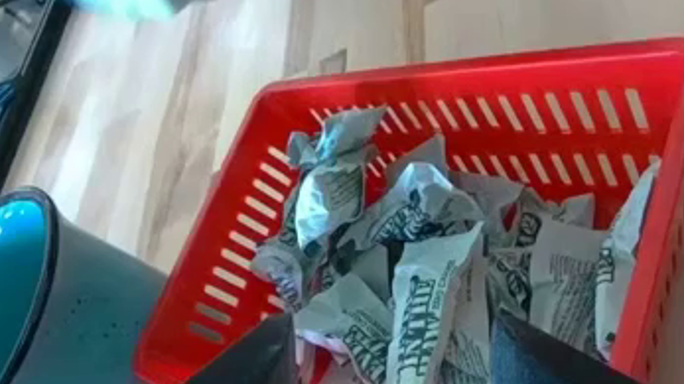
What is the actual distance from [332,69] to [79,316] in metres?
0.183

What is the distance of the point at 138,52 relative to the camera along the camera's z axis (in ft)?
1.641

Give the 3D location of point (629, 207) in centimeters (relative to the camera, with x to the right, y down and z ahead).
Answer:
(7.1, 0.4, 15.8)

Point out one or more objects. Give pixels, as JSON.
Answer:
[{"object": "bin", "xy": [290, 247]}]

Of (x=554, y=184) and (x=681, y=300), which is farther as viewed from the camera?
(x=554, y=184)

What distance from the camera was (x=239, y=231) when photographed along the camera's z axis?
0.232 metres

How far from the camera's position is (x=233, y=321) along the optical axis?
22.9cm

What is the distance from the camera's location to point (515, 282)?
6.79 inches

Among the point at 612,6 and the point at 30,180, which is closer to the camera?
the point at 612,6

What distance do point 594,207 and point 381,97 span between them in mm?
74

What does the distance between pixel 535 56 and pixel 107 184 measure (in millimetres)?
328

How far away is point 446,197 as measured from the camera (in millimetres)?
185

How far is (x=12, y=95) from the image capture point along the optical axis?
592 millimetres

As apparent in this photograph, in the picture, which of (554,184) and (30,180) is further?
(30,180)

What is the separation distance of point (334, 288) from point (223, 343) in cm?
5.0

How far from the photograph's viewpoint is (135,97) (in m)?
0.463

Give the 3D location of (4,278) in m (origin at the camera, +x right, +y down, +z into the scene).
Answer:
(-0.137, 0.035, 0.255)

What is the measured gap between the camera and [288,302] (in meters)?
0.220
